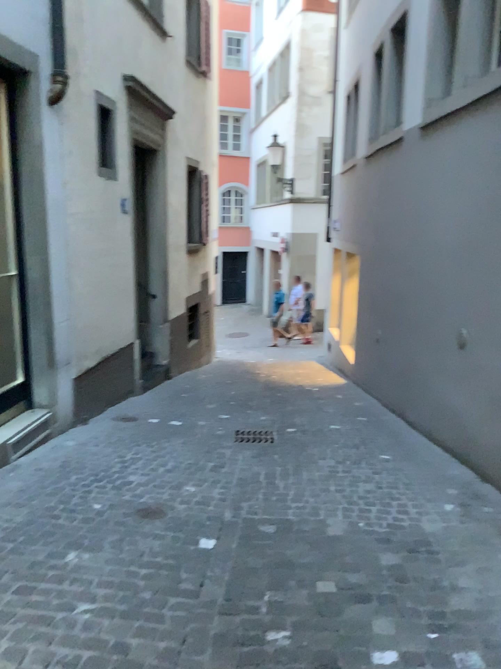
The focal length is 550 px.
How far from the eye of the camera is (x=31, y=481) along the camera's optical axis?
3639 millimetres

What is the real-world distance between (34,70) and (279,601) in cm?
402

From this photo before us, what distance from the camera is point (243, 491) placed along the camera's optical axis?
12.1 feet

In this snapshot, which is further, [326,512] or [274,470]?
[274,470]

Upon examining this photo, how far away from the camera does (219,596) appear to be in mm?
2420

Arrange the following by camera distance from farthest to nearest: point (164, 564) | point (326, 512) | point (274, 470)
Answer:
point (274, 470), point (326, 512), point (164, 564)

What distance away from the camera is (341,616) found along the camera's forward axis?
7.44ft

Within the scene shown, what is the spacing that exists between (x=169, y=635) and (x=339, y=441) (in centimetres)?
301

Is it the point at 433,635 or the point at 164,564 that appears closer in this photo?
the point at 433,635

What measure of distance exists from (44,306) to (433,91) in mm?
3748

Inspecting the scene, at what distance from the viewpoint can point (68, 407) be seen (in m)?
4.83

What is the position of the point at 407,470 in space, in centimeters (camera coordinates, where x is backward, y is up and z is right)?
(-416, -108, 119)

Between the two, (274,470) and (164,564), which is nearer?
(164,564)

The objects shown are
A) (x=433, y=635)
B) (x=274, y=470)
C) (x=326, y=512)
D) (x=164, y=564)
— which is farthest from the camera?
(x=274, y=470)

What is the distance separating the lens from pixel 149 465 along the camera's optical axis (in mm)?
4105

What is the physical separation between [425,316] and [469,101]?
1.80 meters

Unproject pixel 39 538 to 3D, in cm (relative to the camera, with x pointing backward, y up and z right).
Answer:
(-284, -108, -108)

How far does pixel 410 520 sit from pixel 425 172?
3.13m

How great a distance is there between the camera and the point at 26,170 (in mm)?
4266

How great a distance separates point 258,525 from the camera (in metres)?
3.16

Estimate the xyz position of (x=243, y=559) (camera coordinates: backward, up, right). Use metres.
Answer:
(-2.75, -1.16, -0.03)

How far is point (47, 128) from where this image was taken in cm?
439

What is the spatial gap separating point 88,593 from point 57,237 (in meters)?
3.03
